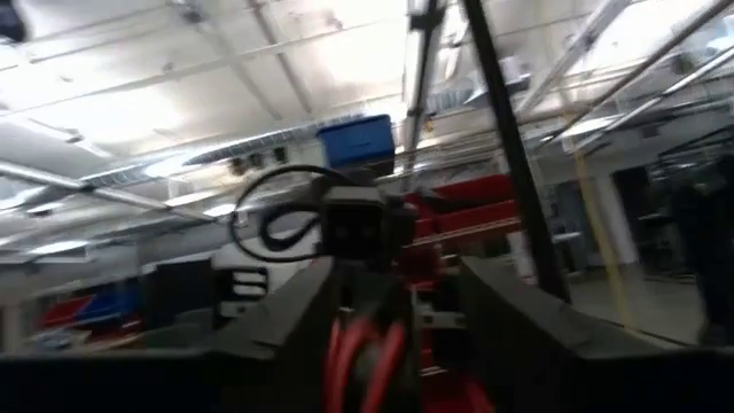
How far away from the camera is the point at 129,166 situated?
13.061 feet

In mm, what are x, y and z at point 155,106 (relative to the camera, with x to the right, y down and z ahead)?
(-2034, -986, 3503)

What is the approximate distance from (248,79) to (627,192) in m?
5.07

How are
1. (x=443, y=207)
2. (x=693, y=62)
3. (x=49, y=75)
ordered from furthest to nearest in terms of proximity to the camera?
(x=693, y=62)
(x=49, y=75)
(x=443, y=207)

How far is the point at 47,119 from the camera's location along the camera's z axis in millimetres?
3360

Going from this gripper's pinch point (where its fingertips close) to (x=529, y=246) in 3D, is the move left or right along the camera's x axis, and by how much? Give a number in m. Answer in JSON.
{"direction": "right", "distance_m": 0.273}

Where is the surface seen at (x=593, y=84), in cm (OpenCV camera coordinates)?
(261.1, -146.2, 428.7)

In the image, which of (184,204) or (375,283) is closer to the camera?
(375,283)

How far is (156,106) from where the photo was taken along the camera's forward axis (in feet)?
11.50

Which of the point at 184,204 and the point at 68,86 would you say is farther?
the point at 184,204

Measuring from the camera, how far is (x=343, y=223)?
10.17 inches

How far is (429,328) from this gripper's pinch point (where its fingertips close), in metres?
0.16

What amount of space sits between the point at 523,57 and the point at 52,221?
19.776 ft

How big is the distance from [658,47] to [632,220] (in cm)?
228.5

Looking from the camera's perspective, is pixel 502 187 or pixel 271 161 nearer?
pixel 502 187

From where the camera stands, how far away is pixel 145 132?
12.632 feet

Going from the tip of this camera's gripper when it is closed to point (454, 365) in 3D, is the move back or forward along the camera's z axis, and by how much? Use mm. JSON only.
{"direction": "forward", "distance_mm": 128}

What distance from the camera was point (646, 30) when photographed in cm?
357.9

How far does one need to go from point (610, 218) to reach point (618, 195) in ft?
1.12

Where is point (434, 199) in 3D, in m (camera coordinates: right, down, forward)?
(0.375, -0.062, 2.159)

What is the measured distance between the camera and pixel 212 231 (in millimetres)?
5415

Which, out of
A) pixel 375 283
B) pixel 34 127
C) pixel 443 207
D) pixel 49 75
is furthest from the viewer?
pixel 34 127

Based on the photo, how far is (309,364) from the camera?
0.246 ft

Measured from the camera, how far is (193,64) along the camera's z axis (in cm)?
310.2

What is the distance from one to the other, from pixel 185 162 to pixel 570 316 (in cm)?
457.6

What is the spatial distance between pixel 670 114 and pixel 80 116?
689.0cm

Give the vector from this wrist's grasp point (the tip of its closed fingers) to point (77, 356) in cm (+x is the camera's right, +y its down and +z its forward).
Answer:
(-3.8, -0.5, -7.4)
